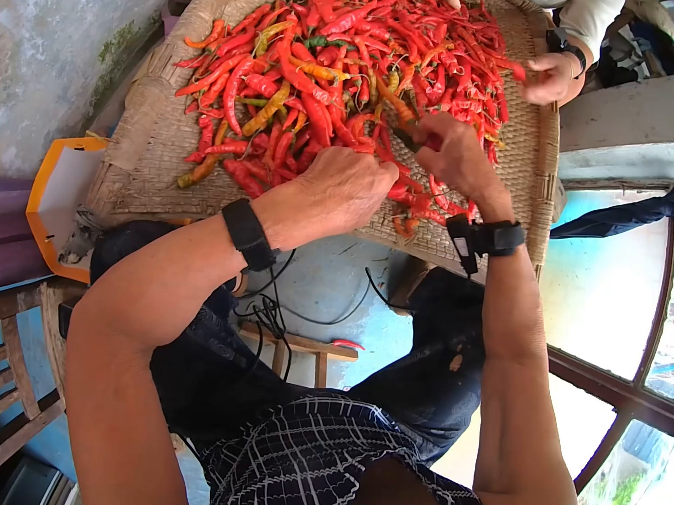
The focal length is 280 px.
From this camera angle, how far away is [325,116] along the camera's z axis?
29.1 cm

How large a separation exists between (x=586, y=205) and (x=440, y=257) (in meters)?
0.885

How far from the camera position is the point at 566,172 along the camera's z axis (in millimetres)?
766

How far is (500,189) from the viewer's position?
0.859 ft

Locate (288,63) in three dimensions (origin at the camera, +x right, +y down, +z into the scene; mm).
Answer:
(-53, -210, 257)

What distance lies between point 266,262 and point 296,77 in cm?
20.5

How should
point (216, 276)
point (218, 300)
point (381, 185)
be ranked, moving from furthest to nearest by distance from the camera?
point (218, 300) > point (381, 185) > point (216, 276)

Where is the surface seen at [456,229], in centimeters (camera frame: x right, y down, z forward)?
(13.8, -2.7, 30.4)

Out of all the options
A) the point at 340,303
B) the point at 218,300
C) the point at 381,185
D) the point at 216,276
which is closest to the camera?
the point at 216,276

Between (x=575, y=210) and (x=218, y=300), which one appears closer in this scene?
(x=218, y=300)

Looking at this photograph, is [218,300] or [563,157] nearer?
[218,300]

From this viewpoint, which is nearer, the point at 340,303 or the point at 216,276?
the point at 216,276

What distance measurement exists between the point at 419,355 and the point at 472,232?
193 mm

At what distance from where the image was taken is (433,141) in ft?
1.052

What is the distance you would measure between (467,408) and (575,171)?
95.0 centimetres

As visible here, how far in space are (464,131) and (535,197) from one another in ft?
0.770

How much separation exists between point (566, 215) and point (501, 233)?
940 millimetres

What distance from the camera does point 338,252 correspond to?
705 mm

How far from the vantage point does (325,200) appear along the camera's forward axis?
223 mm

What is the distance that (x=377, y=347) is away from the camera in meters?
0.765

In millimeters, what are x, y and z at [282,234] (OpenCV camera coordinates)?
(-40, -13, 204)

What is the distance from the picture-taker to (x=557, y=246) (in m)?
0.825

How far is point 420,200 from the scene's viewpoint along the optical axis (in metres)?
0.356
